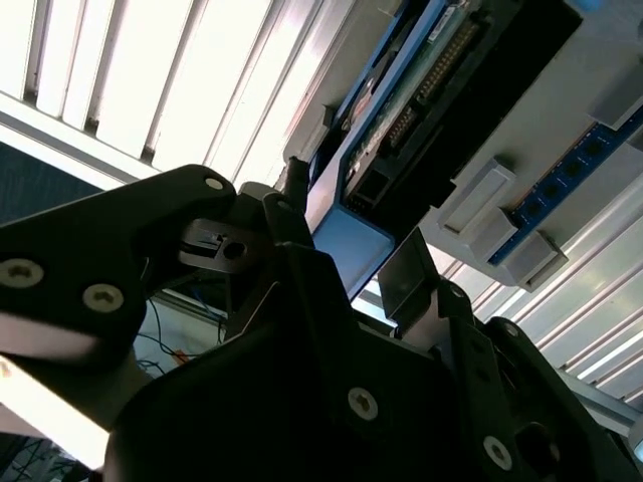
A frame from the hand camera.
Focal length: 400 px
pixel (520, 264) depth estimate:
11.0 inches
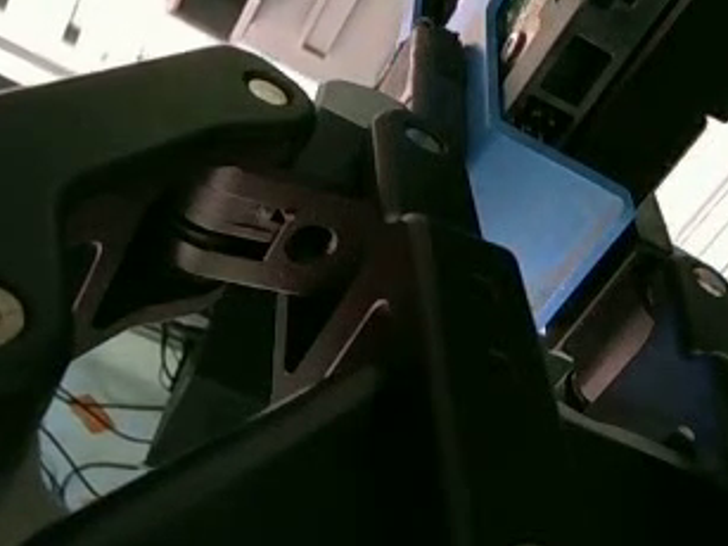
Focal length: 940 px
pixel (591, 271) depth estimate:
5.3 inches
